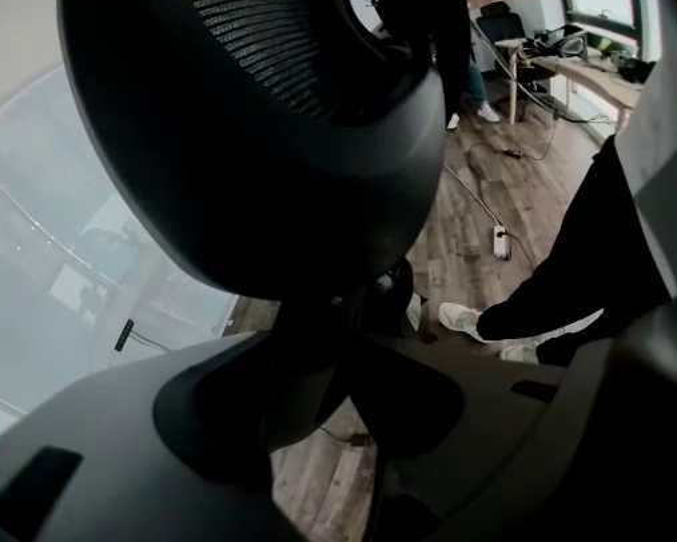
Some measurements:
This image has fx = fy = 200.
Hey, which is nearer the camera, point (490, 170) or point (462, 132)?
=> Point (490, 170)
In terms of depth, which comes first from the camera: point (227, 333) or point (484, 236)?
=> Point (484, 236)
distance camera point (450, 228)
[centimeters]
=> Roughly 126 centimetres
Estimate the camera's range to point (439, 264). [centimeters]
=> Roughly 118 centimetres
Compute the depth of point (437, 267) in camera coordinates. [centimeters]
=> Roughly 118 centimetres
Estimate the true distance between point (437, 267) and point (462, 132). [centimeters]
=> Roughly 159 centimetres
